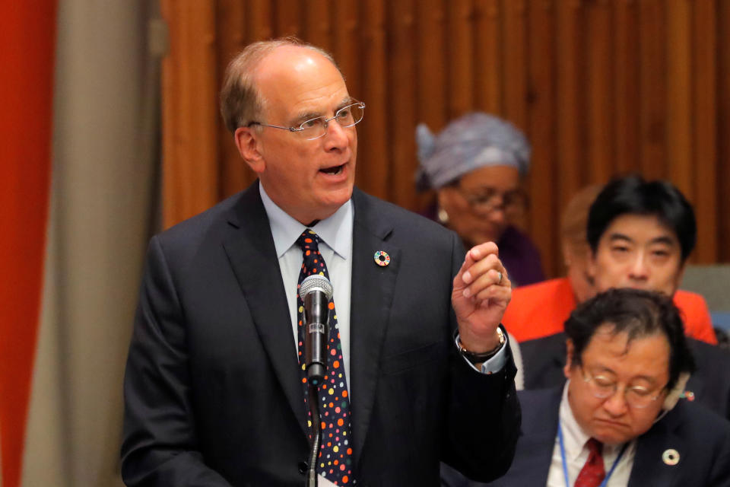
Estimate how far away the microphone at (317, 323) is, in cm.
788.9
